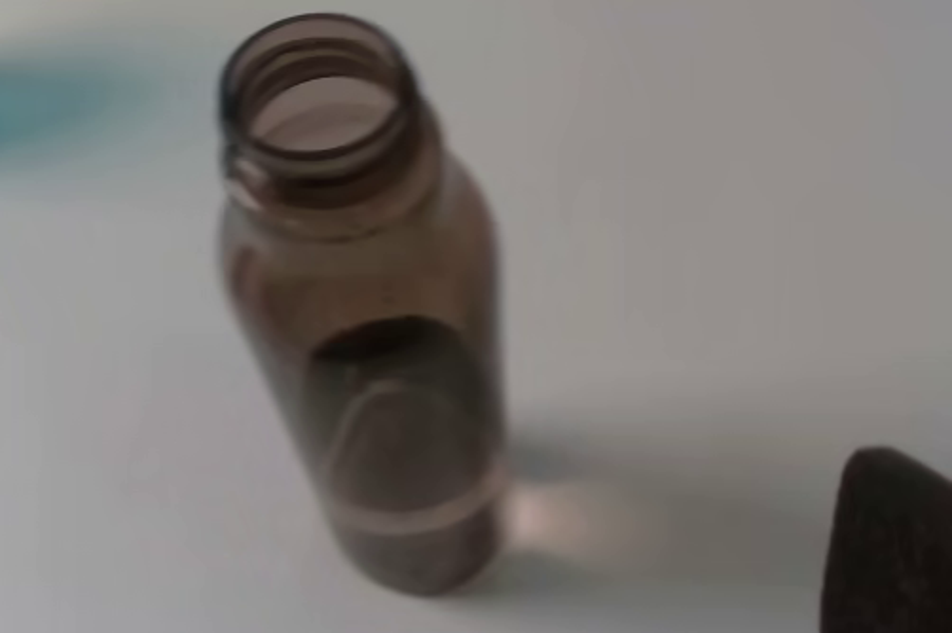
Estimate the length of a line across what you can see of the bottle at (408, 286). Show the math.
Real size ≈ 6.3 cm
Edge pixels: (254, 354), (496, 248)
Size in the image = √((496 - 254)² + (354 - 248)²) = 264 px
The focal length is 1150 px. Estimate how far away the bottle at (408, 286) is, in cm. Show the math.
Depth = focal length × real size / size in the image = 1150 × 6.3 / 264 = 27.4 cm
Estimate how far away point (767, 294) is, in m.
0.45
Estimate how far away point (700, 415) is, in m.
0.42
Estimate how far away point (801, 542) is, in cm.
39.0
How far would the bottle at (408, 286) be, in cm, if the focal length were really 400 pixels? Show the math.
Depth = focal length × real size / size in the image = 400 × 6.3 / 264 = 9.5 cm
